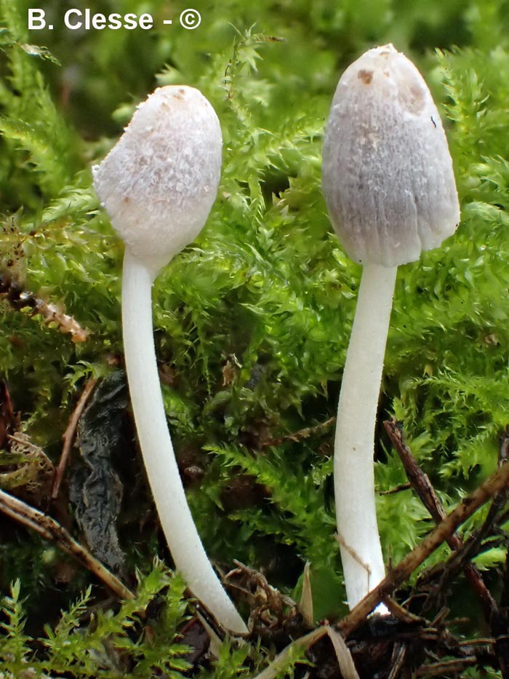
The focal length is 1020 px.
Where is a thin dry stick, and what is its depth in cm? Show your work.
Position in the image: (438, 513)
Edges: (387, 420), (492, 613)
Size in the image = √((492 - 387)² + (613 - 420)²) = 220 px
True size ≈ 1.4 cm
Distance = focal length × true size / size in the image = 1020 × 1.4 / 220 = 6.5 cm
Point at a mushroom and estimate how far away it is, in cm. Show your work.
Position in the image: (379, 236)
Edges: (353, 603), (392, 49)
Size in the image = √((392 - 353)² + (603 - 49)²) = 555 px
True size ≈ 3.3 cm
Distance = focal length × true size / size in the image = 1020 × 3.3 / 555 = 6.1 cm
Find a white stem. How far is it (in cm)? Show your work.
Position in the image: (163, 448)
Edges: (125, 253), (227, 629)
Size in the image = √((227 - 125)² + (629 - 253)²) = 390 px
True size ≈ 2.6 cm
Distance = focal length × true size / size in the image = 1020 × 2.6 / 390 = 6.8 cm
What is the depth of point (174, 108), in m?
0.062
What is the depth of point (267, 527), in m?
0.075
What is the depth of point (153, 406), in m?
0.067
